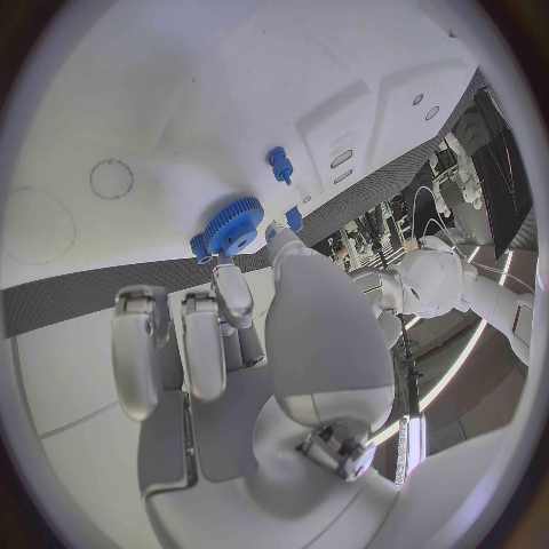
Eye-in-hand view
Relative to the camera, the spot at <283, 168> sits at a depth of 4 in.
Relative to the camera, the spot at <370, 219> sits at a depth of 26 in.
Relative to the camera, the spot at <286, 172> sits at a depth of 4 in.
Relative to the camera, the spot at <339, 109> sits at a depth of 3 in.
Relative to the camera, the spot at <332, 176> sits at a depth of 6 in.
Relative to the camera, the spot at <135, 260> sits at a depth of 4 in.
